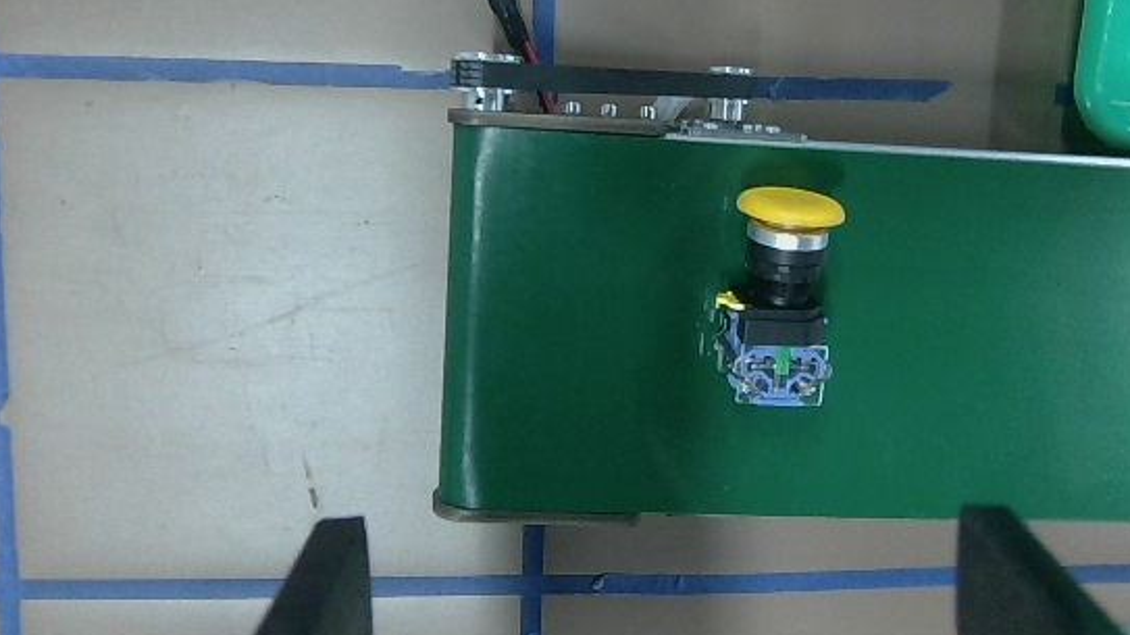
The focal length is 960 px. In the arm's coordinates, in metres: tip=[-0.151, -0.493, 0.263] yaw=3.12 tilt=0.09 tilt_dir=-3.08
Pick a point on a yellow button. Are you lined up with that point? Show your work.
Yellow button: pixel (785, 209)
Going straight down, the gripper lands at: (569, 282)
Gap right in the picture ≈ 0.080 m
Gap up in the picture ≈ 0.027 m
Picture right, in the arm's axes = (cos(yaw), sin(yaw)) = (cos(3.12), sin(3.12)) = (-1.000, 0.022)
Picture up, in the arm's axes = (-sin(yaw), cos(yaw)) = (-0.022, -1.000)
Move = gap right × picture right + gap up × picture up = 0.080 × (-1.000, 0.022) + 0.027 × (-0.022, -1.000) = (-0.081, -0.025) m
Target = tip + move = (-0.151, -0.493) + (-0.081, -0.025) = (-0.232, -0.518) m
Distance to move = √((-0.081)² + (-0.025)²) = 0.085 m
Lined up (within 0.02 m)? 0.085 ≥ 0.02, so no
